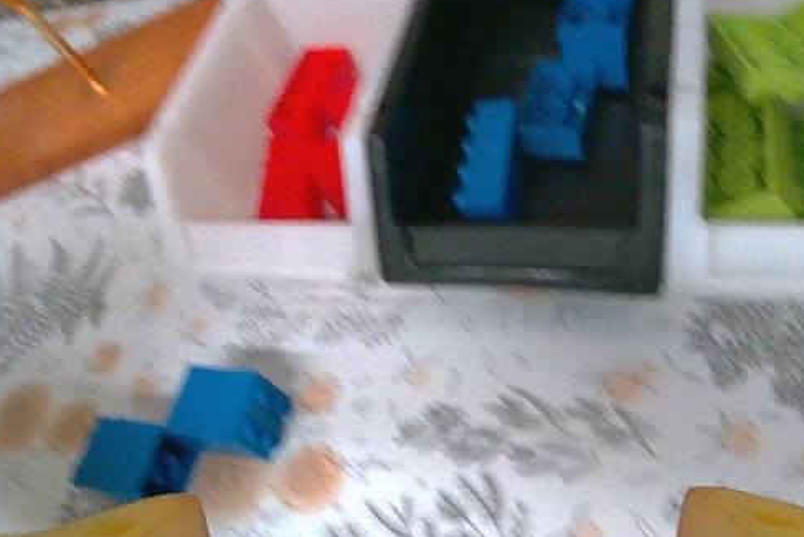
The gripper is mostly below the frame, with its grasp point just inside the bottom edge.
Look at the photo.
<question>What's the end-effector-frame vertical offset between the gripper's line and the lime green lego at x=766, y=60? (in centimetres)</question>
<answer>4.2 up</answer>
<question>The black tray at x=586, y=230 vs. the blue lego at x=593, y=14 — which is nearer the gripper?</question>
<answer>black tray</answer>
<question>Along the approach direction, how far must the gripper still advance to reach the lime green lego at x=766, y=60? (in centimetres) Just the number.</question>
<answer>20.9</answer>
<question>Should you shift left or right to be lined up with the lime green lego at x=766, y=60?</question>
<answer>right</answer>
